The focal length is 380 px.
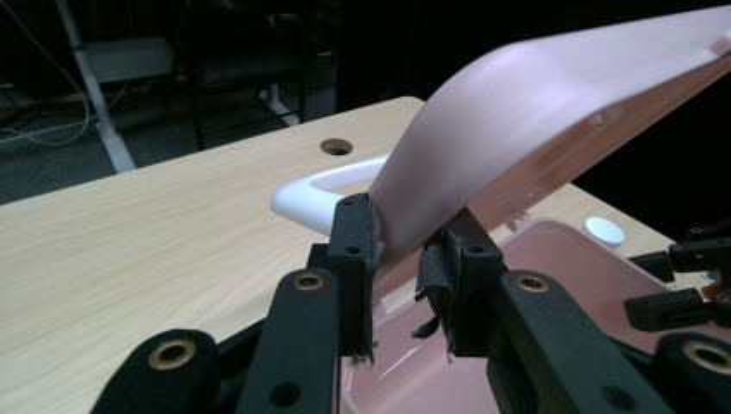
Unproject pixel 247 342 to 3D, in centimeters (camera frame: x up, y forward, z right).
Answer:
(-2.4, 6.6, -2.1)

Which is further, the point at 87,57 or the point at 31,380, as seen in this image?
the point at 87,57

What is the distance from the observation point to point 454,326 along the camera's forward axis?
8.1 cm

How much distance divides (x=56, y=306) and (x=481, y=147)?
15.55 inches

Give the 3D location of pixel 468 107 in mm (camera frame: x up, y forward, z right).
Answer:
(21, 78, 21)

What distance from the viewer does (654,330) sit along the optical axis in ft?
0.791

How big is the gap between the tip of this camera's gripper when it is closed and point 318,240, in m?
0.312

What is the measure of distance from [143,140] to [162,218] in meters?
1.408

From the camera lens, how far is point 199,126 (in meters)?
1.298

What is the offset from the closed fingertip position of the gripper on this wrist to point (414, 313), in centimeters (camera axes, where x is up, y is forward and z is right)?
(-5.4, 10.3, 1.9)

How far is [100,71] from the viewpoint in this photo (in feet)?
4.559

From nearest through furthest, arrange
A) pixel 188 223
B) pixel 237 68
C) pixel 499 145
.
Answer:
pixel 499 145
pixel 188 223
pixel 237 68

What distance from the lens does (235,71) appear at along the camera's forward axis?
1.259m

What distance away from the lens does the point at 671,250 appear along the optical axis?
26.7 cm

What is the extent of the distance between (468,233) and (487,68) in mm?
36

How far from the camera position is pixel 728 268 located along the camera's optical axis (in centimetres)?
25.2

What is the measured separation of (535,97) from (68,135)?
1.978 m

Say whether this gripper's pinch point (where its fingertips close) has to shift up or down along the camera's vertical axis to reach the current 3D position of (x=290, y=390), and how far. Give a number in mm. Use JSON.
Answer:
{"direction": "down", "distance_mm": 17}

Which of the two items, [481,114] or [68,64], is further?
[68,64]

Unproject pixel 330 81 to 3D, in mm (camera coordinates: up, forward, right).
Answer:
(753, 2249, -213)

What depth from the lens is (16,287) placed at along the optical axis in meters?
0.333

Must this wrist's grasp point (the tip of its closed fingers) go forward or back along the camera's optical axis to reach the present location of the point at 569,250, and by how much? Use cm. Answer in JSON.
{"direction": "forward", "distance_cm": 16.7}

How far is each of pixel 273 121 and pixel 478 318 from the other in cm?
189.1

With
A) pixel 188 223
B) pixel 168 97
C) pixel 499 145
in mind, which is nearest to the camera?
pixel 499 145

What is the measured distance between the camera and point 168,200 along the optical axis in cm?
43.9

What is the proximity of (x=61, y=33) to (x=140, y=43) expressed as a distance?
39.2 cm

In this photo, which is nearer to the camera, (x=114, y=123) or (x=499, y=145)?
(x=499, y=145)
